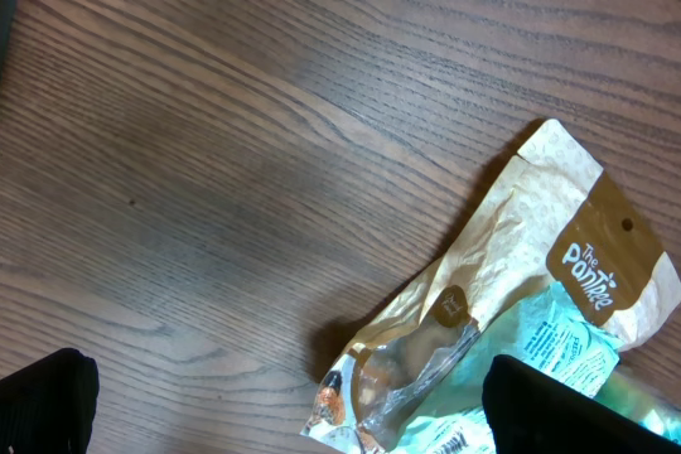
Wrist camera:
lateral move to align with the teal packet located at (541,333) = Right 13 cm
tool tip to the teal packet located at (541,333) along axis = 9 cm
